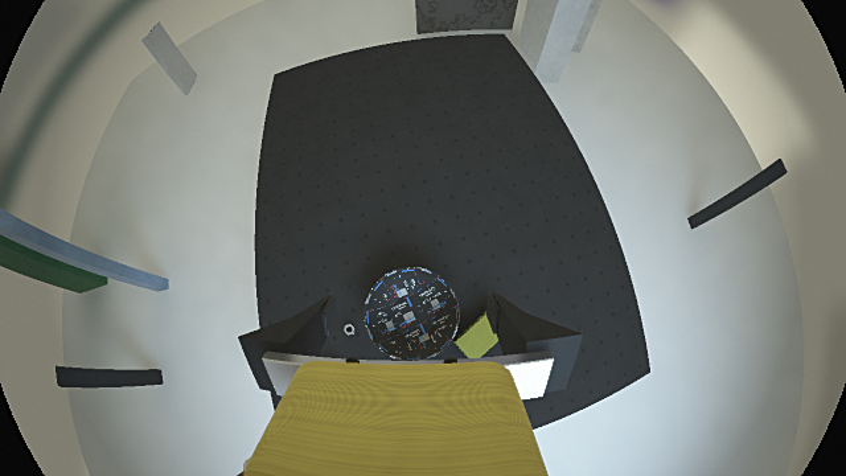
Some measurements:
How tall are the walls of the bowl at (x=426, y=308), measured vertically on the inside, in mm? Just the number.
57

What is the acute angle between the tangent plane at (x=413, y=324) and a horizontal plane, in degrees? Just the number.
0

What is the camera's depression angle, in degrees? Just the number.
72

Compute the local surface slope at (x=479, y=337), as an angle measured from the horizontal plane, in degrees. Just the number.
0

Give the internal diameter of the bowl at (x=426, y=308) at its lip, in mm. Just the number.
158

